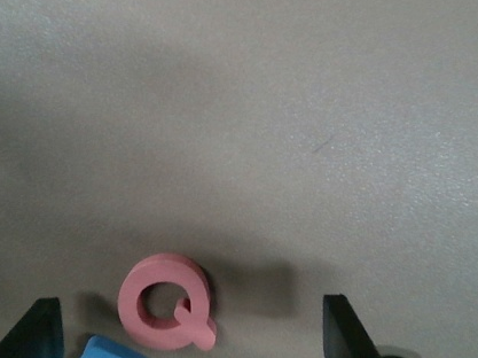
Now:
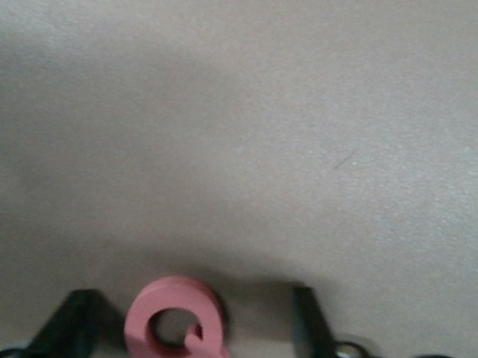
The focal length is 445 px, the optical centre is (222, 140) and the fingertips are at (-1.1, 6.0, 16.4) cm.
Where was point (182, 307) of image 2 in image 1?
[172, 281]
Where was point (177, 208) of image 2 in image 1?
[166, 189]
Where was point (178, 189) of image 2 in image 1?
[167, 172]
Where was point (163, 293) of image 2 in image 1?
[154, 268]
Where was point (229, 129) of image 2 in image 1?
[215, 115]
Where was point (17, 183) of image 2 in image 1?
[16, 166]
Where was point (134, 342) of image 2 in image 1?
[127, 313]
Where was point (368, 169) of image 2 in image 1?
[345, 152]
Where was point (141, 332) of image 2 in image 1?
[133, 304]
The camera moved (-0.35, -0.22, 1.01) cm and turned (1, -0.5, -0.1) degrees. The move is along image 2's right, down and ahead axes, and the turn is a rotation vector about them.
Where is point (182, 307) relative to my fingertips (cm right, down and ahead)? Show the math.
Same point in image 1: (172, 281)
Lens distortion: small
Without the rotation = (172, 281) rotated by (-1, 0.5, 0.1) degrees = (175, 289)
Disparity in y = 289 - 307 = -18 px
Pixels from centre = 289 - 140 = 149 px
Depth = (focal length × move down - pixels from centre × move ahead) / disparity = (445 × (-0.22) - 149 × 1.01) / (-18) = (-97.9 - 150.49) / (-18) = -248.39 / (-18) = 13.8 cm
Right of the camera = (x - centre x) × depth / focal length = (182 - 222) × 13.8 / 445 = -1.2 cm
Down from the camera = (y - centre y) × depth / focal length = (307 - 140) × 13.8 / 445 = 5.2 cm
Offset = (right, down, depth) - fingertips = (-1.2, 5.2, 13.8) - (-1.1, 6.0, 16.4) = (-0.1, -0.8, -2.6) cm
Between the fingers? maybe
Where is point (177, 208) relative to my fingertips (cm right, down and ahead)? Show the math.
Same point in image 1: (166, 189)
Lens distortion: small
Without the rotation = (166, 189) rotated by (-1, 0.5, 0.1) degrees = (170, 197)
Disparity in y = 197 - 208 = -11 px
Pixels from centre = 197 - 140 = 57 px
Depth = (focal length × move down - pixels from centre × move ahead) / disparity = (445 × (-0.22) - 57 × 1.01) / (-11) = (-97.9 - 57.57) / (-11) = -155.47 / (-11) = 14.1 cm
Right of the camera = (x - centre x) × depth / focal length = (177 - 222) × 14.1 / 445 = -1.4 cm
Down from the camera = (y - centre y) × depth / focal length = (208 - 140) × 14.1 / 445 = 2.2 cm
Offset = (right, down, depth) - fingertips = (-1.4, 2.2, 14.1) - (-1.1, 6.0, 16.4) = (-0.3, -3.8, -2.3) cm
Between the fingers? no
